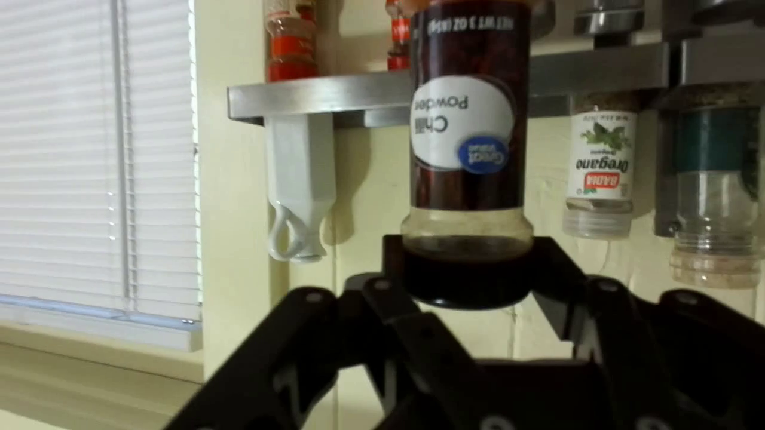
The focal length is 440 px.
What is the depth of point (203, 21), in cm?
46.0
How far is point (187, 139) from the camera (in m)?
0.580
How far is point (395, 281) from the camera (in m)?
0.127
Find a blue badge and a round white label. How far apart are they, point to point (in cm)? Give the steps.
Blue badge: pixel (482, 153), depth ≈ 13.8 cm
Round white label: pixel (463, 115), depth ≈ 13.7 cm
Difference across the image ≈ 1.3 cm
Depth difference = 13.8 - 13.7 = 0.1 cm
Distance = √(difference across the image² + depth difference²) = √(1.3² + 0.1²) = 1.3 cm
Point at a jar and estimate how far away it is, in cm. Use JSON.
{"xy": [604, 120], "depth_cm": 28.8}
